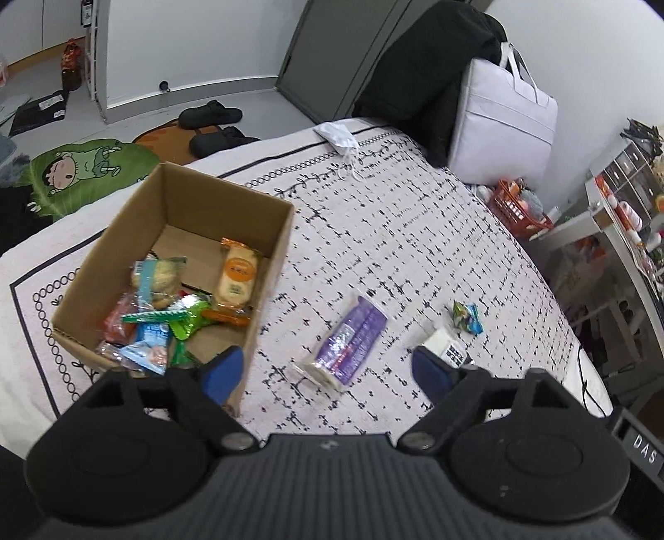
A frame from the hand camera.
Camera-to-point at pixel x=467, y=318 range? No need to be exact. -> 379 millimeters
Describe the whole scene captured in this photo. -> A robot gripper's black jaws reach over a bed with a black-and-white cover, where a cardboard box holds several colourful packets and a few more packs lie loose beside it. Behind the bed are a white bag, a dark garment and a pair of dark slippers on the floor. A cluttered desk or shelf stands on the right.
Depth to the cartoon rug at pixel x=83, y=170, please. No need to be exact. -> 757 millimeters
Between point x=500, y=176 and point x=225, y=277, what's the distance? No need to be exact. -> 642 millimeters
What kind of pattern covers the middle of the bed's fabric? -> It has small black marks resembling writing or doodles scattered over a white background.
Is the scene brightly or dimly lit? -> Brightly
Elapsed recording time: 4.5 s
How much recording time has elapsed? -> 4.5 seconds
